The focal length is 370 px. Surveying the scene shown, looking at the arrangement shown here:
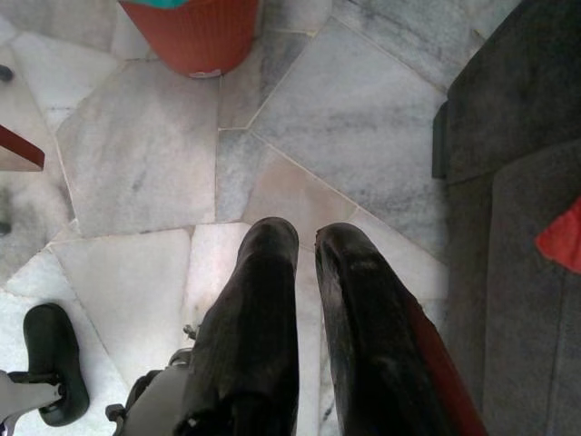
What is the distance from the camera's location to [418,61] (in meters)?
0.706

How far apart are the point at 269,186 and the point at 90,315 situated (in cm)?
37.7

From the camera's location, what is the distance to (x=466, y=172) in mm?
534

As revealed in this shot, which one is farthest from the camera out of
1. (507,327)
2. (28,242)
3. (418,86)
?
(418,86)

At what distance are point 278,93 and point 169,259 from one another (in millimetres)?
360

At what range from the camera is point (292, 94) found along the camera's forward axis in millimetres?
678

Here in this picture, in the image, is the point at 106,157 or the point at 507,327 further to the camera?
the point at 106,157

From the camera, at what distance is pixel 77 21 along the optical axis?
65.5 centimetres

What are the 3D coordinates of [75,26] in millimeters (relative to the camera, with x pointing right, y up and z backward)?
(-388, 334, -655)

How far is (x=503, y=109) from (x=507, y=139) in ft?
0.135

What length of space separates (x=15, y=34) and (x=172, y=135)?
12.66 inches

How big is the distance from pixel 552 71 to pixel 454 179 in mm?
229

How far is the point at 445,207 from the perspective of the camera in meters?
0.706

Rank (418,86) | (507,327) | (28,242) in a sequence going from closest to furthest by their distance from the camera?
(507,327) < (28,242) < (418,86)

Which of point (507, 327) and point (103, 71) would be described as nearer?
point (507, 327)

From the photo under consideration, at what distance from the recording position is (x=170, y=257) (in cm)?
64.1

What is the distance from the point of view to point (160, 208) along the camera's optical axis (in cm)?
64.4

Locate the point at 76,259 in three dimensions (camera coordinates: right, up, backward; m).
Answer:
(-0.367, -0.081, -0.621)

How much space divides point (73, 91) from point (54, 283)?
33.9 centimetres

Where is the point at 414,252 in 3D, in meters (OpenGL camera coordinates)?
(0.245, -0.079, -0.723)

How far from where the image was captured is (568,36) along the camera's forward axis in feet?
1.160

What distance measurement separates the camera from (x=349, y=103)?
0.688 metres
